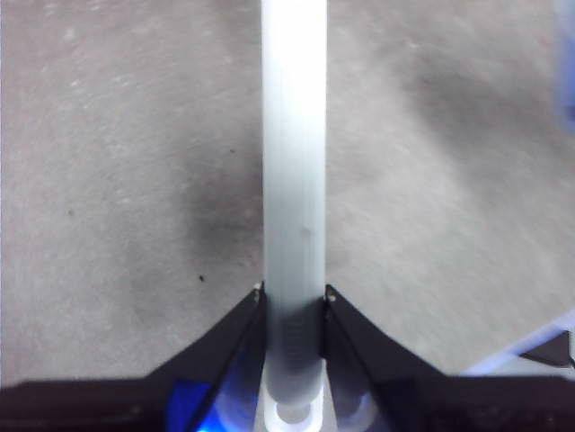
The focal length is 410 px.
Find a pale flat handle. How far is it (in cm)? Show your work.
Position in the image: (294, 180)
Opposite edges: (263, 216), (324, 216)
Span in pixels = 324 - 263 = 61 px
True span ≈ 1.7 cm
Depth = focal length · true span / span in pixels = 410 · 1.7 / 61 = 11.4 cm
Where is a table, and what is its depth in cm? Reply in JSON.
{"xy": [109, 162], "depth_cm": 36.1}
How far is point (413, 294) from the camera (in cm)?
34.1
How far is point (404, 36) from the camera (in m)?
0.447
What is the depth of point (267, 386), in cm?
11.9
